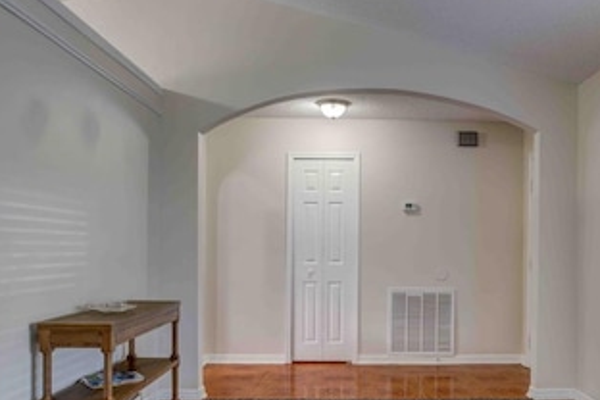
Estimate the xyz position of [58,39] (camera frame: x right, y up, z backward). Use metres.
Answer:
(-1.14, 0.75, -2.77)

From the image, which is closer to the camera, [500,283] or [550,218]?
[550,218]

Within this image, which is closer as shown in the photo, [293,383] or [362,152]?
[293,383]

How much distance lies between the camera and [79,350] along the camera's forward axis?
2.89 metres

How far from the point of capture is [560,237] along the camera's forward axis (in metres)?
3.80

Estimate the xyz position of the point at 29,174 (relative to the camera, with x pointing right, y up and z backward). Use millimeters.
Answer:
(-1204, 96, -2552)

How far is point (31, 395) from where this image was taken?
2447mm

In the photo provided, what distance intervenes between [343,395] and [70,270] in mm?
2277

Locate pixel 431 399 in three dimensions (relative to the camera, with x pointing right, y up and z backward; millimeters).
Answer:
(1047, -1579, -3803)

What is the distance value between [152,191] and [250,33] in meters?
1.41

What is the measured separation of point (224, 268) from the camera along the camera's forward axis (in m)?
5.40

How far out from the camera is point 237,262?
5.39 meters

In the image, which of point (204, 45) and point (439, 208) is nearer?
point (204, 45)

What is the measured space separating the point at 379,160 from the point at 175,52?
220 centimetres

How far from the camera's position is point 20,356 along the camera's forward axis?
2.40 meters

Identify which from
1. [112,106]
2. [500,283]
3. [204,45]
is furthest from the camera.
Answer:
[500,283]

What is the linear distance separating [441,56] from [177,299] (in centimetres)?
271

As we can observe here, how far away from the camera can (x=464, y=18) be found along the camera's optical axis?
3.44 m

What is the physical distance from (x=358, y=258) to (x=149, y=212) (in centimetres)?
219

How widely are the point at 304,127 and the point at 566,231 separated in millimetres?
2774

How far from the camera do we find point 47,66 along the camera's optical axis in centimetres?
271

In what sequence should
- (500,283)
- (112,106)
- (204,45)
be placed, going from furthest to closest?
(500,283) → (204,45) → (112,106)

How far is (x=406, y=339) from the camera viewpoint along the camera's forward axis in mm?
5117
